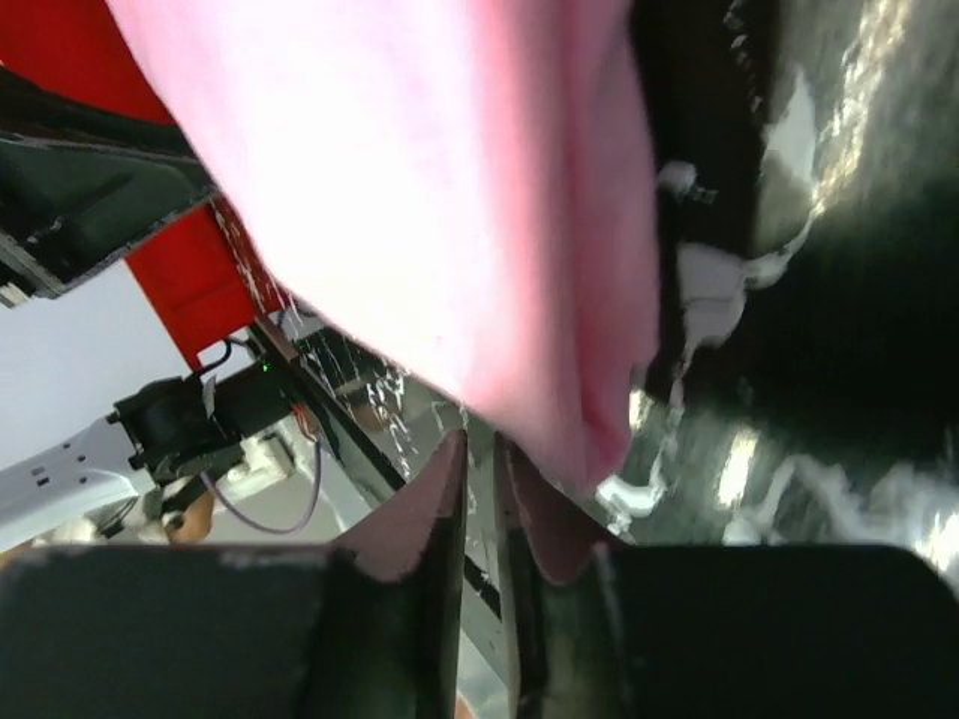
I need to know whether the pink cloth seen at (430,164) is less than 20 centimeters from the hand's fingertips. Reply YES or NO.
YES

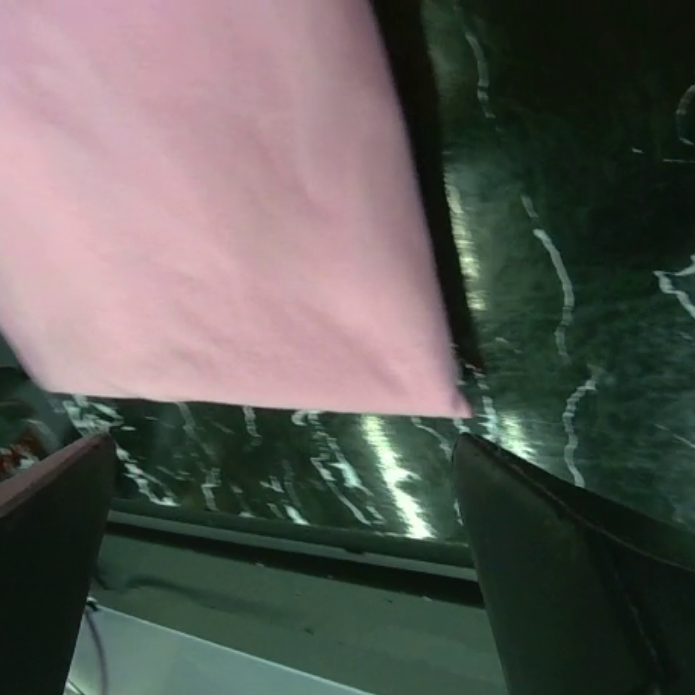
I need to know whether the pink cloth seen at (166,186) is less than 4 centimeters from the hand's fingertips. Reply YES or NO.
NO

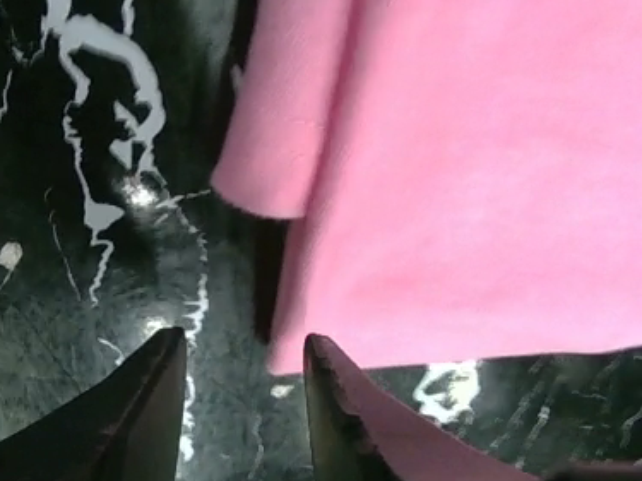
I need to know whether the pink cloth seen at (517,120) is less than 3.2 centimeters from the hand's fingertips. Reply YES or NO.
NO

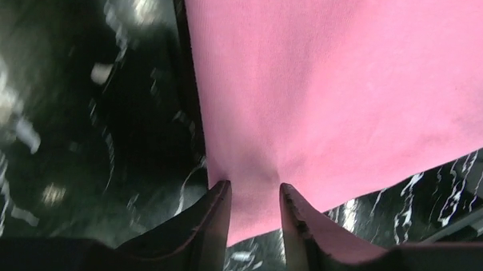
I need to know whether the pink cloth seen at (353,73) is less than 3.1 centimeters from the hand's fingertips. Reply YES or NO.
NO

